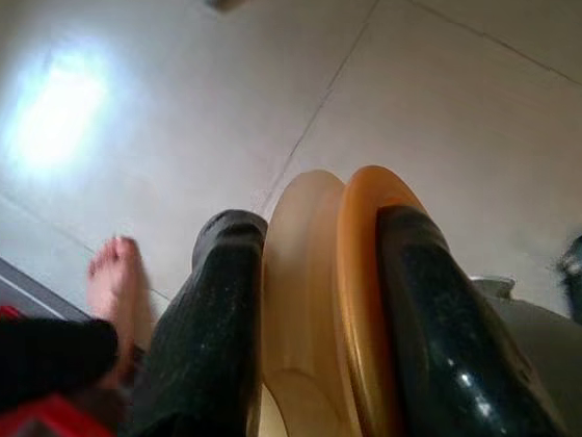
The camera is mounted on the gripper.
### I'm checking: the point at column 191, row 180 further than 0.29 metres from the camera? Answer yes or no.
yes

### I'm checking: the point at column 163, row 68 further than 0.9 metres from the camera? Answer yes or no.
no

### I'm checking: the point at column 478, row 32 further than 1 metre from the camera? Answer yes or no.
no

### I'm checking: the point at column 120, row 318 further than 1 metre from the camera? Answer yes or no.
no

